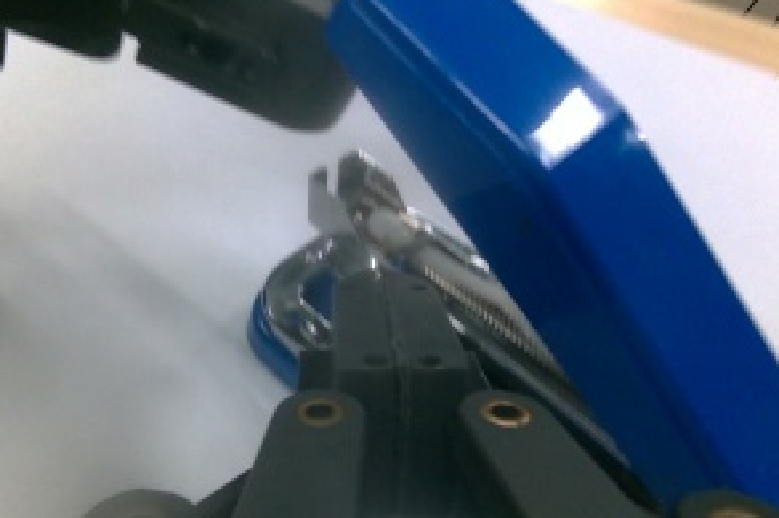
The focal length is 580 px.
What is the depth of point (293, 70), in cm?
10.0
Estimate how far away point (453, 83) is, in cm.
8.4
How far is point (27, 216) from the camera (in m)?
0.18
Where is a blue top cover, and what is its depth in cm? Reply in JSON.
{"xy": [511, 128], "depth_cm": 8.3}
